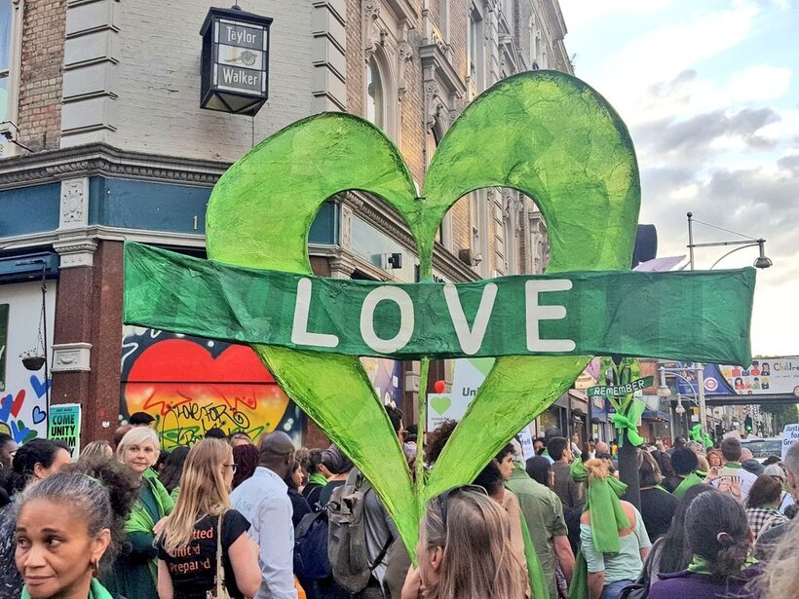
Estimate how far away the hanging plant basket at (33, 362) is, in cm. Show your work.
Edges: (21, 361), (46, 361)
Physical size ≈ 31.7 cm
Size in pixels = 46 - 21 = 25 px
Focal length ≈ 810 px
Depth = focal length × physical size / size in pixels = 810 × 31.7 / 25 = 1027.1 cm
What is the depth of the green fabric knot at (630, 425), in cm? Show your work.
Edges: (634, 397), (634, 446)
Physical size ≈ 40.8 cm
Size in pixels = 446 - 397 = 49 px
Depth = focal length × physical size / size in pixels = 810 × 40.8 / 49 = 674.4 cm
